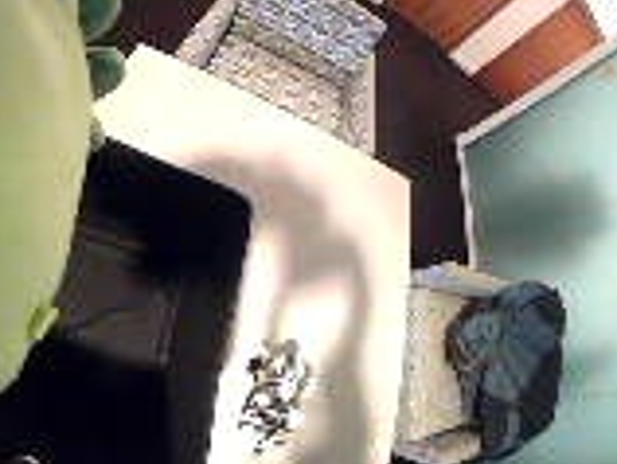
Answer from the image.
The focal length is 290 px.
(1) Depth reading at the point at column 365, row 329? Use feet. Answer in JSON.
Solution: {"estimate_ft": 2.1}
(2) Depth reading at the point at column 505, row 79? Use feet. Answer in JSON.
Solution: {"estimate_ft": 12.7}
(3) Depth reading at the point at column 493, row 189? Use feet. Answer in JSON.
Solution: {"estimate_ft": 7.7}
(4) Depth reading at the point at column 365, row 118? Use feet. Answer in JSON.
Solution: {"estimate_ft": 3.7}
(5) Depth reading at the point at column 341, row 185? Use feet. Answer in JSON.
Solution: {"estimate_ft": 2.3}
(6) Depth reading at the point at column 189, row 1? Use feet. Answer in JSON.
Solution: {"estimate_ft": 5.4}
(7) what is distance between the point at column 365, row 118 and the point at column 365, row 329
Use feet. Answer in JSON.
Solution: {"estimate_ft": 2.8}
